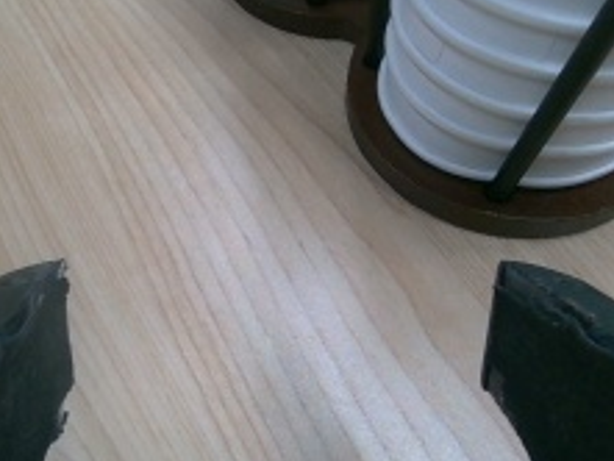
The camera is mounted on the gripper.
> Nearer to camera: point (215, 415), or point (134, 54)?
Point (215, 415) is nearer the lens.
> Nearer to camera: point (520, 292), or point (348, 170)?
Point (520, 292) is nearer the lens.
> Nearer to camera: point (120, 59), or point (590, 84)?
Point (590, 84) is nearer the lens.
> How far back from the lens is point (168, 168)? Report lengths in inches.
I'd say 8.1 inches.
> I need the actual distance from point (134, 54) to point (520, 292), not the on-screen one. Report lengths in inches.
I get 7.5 inches.
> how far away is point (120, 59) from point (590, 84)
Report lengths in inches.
About 6.4 inches apart.
